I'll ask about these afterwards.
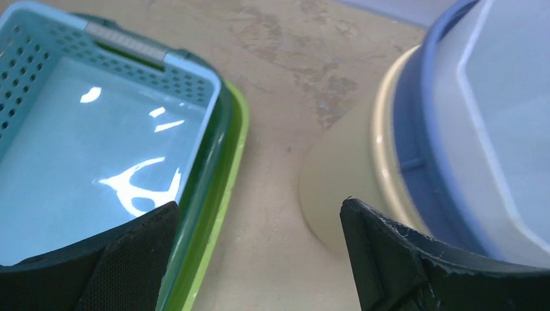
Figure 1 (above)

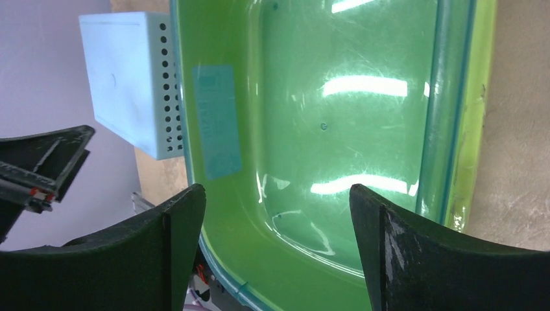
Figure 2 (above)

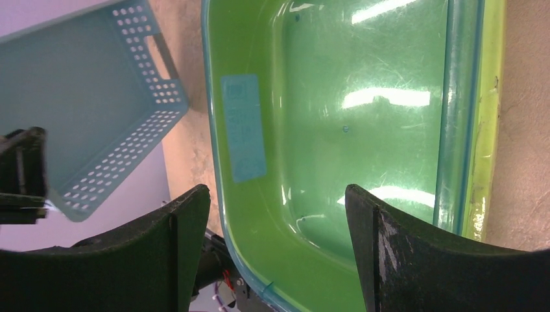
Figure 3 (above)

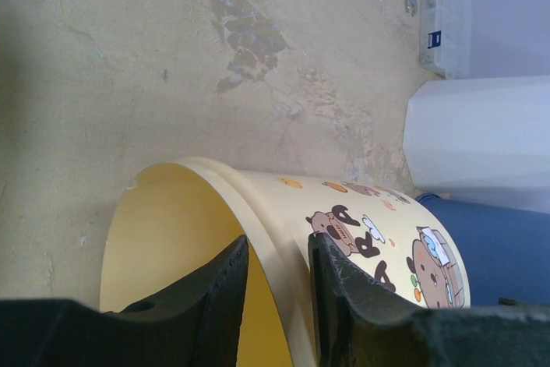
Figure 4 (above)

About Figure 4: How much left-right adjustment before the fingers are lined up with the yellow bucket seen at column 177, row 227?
Left by 8.5 centimetres
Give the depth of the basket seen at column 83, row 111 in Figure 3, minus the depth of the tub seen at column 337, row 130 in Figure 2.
13.9 centimetres
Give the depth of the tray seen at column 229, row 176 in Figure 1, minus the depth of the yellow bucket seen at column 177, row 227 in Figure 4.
8.7 centimetres
